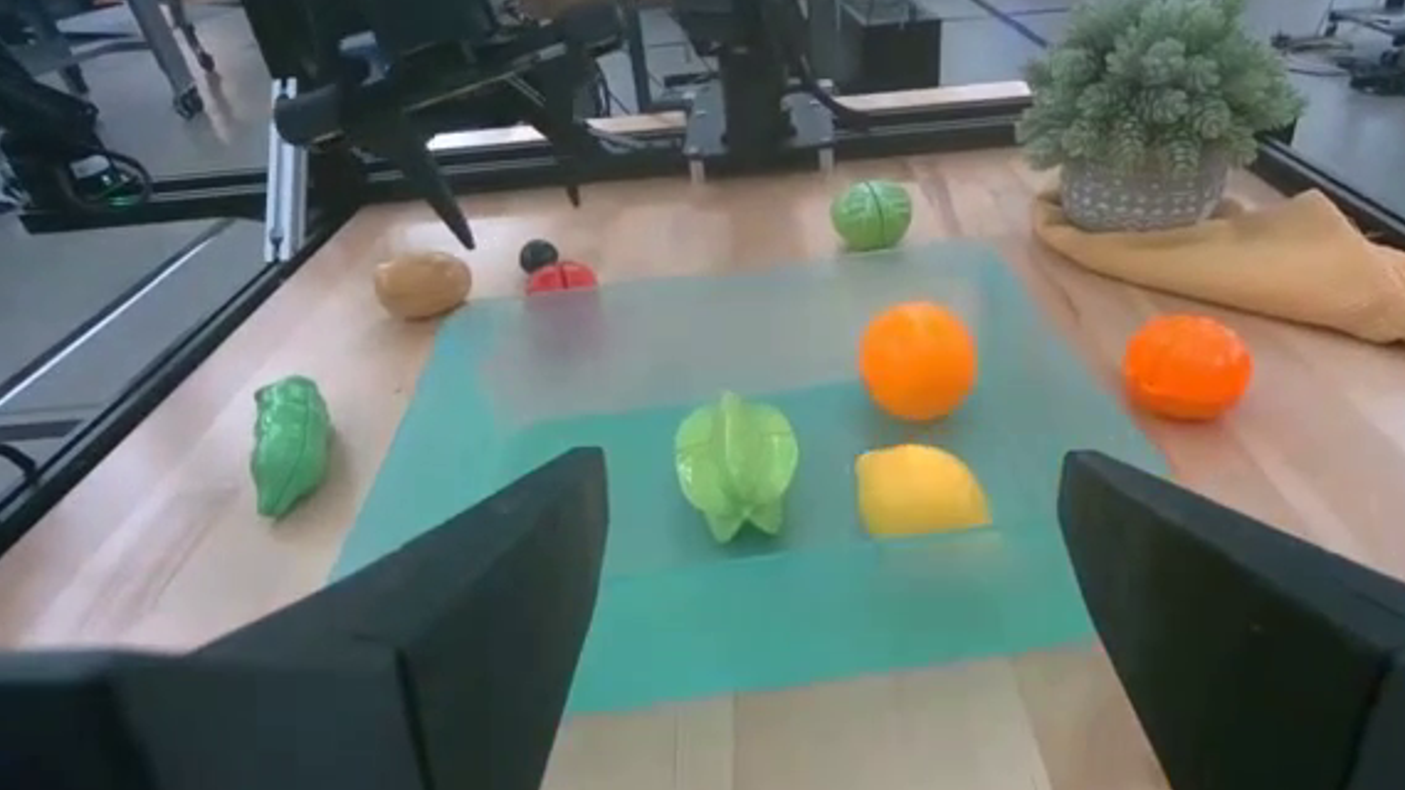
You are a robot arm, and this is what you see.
Operator: Give me the width of the orange at column 914, row 344, please.
Robot: 5.0 centimeters.
Operator: Looking at this photo, what's the depth of the yellow lemon?
Robot: 29.1 centimeters.
Operator: need distance the orange at column 914, row 344 to the tan cloth at column 1277, row 262
Robot: 22.5 centimeters.
